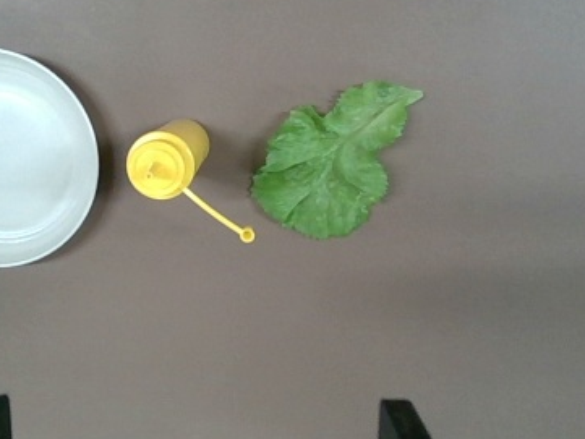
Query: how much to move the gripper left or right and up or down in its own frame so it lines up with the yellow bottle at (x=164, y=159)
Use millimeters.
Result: You'd move 40 millimeters left and 46 millimeters up.
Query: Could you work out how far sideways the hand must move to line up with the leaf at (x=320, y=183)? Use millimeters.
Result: Approximately 85 millimeters right.
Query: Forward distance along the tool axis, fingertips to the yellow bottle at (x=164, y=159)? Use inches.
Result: Estimated 10.8 inches.
